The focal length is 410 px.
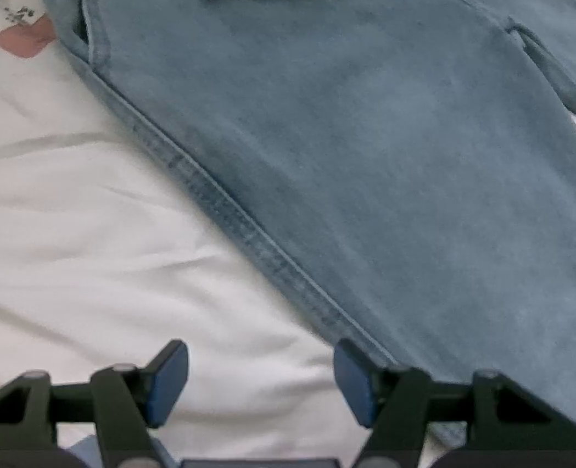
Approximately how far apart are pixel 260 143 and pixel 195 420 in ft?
0.45

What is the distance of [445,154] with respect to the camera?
0.746 ft

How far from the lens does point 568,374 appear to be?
226 millimetres

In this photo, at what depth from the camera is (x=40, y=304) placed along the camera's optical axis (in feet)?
0.53

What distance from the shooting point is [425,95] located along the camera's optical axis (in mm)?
233

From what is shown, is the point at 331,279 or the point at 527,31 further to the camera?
the point at 527,31

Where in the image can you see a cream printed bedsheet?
(17, 196)

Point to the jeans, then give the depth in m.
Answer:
(374, 113), 0.223 m

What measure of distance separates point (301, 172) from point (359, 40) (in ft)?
0.34

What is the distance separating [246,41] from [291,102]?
0.05 m

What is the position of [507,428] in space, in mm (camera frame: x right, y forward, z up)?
(43, 62, -36)

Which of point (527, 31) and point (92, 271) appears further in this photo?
point (527, 31)

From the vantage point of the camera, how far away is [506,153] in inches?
9.33

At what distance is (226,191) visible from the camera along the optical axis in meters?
0.18

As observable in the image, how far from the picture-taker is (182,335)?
17.8 centimetres

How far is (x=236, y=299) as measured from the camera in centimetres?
18.8

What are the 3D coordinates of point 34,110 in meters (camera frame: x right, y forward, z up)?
(-0.136, 0.182, 0.068)

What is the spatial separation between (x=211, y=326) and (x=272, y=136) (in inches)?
3.89
